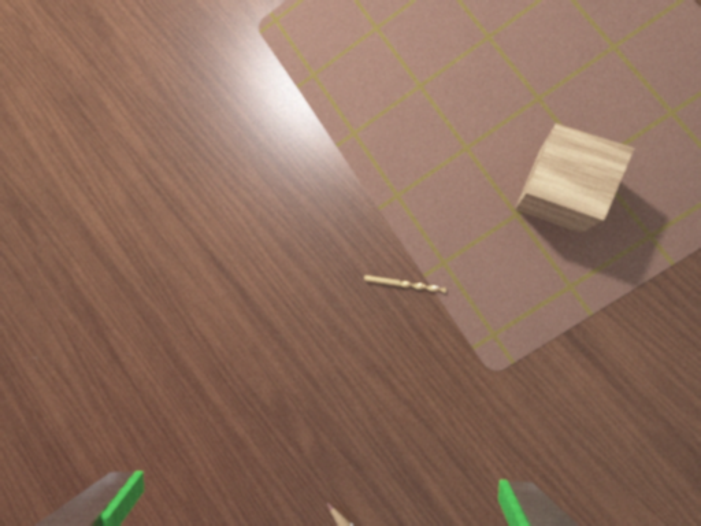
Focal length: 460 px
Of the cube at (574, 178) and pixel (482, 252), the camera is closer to the cube at (574, 178).
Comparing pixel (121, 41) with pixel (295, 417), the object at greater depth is pixel (121, 41).
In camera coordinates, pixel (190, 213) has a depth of 341 mm.
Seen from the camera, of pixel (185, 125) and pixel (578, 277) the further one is pixel (185, 125).
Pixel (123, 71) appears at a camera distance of 366 mm.
